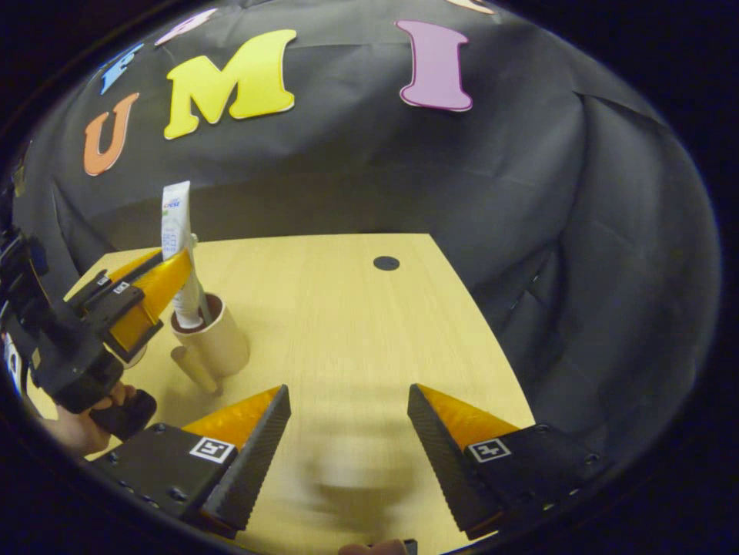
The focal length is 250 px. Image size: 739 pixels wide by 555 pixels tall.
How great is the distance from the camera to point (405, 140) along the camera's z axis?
0.449 meters

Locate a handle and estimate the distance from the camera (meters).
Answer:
(195,369), 0.205 meters

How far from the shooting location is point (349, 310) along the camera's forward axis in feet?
1.268

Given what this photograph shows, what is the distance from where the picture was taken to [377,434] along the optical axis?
0.217 meters

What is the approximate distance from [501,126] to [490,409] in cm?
62.9

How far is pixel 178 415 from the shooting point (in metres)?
0.191

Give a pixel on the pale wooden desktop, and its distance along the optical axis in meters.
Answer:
[350, 324], 0.361 meters

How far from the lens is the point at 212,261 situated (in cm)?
48.7

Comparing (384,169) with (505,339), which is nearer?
(384,169)

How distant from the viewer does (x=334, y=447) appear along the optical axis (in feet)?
0.654

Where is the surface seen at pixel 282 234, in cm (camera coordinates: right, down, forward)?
(-22.0, -12.5, 59.1)

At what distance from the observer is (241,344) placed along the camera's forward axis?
10.98 inches

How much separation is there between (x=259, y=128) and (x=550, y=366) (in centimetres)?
110.7

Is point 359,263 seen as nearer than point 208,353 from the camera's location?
No

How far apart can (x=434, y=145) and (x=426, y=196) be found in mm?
143

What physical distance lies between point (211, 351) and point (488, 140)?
682 millimetres

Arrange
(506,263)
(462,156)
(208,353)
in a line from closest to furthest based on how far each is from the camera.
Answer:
(208,353), (462,156), (506,263)

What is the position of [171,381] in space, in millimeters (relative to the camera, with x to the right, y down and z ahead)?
(-271, 163, 228)

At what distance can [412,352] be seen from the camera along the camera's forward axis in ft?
1.052
